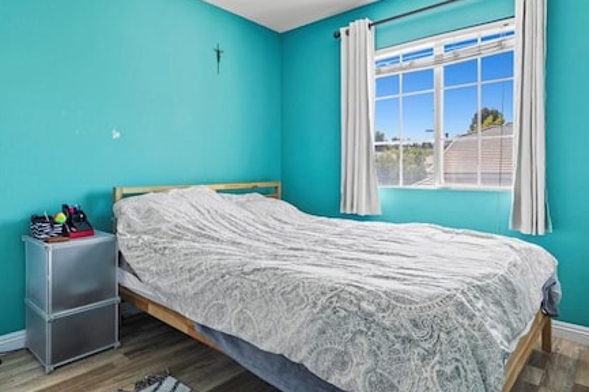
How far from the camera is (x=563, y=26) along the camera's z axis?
2534 millimetres

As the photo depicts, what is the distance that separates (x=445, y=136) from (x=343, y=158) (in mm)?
917

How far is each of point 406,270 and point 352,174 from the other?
1.99 metres

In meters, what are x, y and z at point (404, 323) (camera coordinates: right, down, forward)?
(0.34, 0.39, 1.17)

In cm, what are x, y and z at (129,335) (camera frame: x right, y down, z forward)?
(-114, 95, 244)

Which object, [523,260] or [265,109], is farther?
[265,109]

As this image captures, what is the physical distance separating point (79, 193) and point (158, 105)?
0.96m

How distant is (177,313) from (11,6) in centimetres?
217

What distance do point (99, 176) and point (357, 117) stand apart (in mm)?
2297

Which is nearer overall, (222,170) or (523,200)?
(523,200)

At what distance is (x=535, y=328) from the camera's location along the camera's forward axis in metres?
2.00

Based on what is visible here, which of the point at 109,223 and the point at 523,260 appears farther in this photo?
the point at 109,223

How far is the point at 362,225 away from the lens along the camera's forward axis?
9.09 ft

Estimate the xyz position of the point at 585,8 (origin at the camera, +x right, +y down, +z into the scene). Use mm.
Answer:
(1921, -1250, 2463)

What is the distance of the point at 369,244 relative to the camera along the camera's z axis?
2.13 meters

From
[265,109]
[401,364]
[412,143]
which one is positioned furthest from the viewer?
[265,109]

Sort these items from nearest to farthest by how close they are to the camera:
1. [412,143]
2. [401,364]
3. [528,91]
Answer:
[401,364], [528,91], [412,143]

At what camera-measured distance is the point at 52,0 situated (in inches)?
88.3

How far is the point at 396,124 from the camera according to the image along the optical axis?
3.46 metres

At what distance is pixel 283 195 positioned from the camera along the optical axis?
4.25 meters

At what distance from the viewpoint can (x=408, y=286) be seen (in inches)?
53.8

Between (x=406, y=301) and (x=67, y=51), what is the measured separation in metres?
2.62

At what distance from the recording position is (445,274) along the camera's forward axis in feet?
5.00
